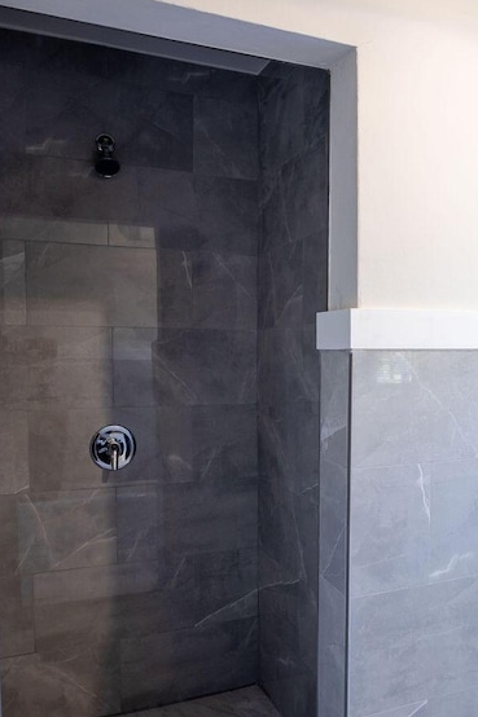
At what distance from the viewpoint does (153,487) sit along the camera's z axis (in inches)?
92.8

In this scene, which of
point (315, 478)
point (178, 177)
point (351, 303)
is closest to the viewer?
point (351, 303)

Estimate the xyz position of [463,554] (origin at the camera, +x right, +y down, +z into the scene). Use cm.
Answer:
(54, 48, 149)

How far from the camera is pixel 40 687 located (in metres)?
2.26

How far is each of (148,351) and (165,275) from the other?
28 centimetres

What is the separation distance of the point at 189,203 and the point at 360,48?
108 centimetres

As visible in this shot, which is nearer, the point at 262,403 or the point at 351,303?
the point at 351,303

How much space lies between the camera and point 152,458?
2354mm

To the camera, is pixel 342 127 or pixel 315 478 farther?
pixel 315 478

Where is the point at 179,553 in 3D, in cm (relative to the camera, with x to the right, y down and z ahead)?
(-22, 73, 239)

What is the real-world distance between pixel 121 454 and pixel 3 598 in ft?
2.00

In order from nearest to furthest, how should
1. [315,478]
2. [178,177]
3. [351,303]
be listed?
[351,303] → [315,478] → [178,177]

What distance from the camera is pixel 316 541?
201cm

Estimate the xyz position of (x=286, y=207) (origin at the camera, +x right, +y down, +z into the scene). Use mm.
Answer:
(168, -511, 2210)

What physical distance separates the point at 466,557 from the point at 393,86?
1106mm

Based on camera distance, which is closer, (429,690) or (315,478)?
(429,690)

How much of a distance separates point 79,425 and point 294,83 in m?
1.36

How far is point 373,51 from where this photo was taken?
1.40 metres

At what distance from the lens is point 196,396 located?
2409 millimetres

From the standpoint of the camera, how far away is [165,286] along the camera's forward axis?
2353 mm

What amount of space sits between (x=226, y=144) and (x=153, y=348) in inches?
31.7

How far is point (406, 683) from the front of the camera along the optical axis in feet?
4.72

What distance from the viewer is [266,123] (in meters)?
2.40
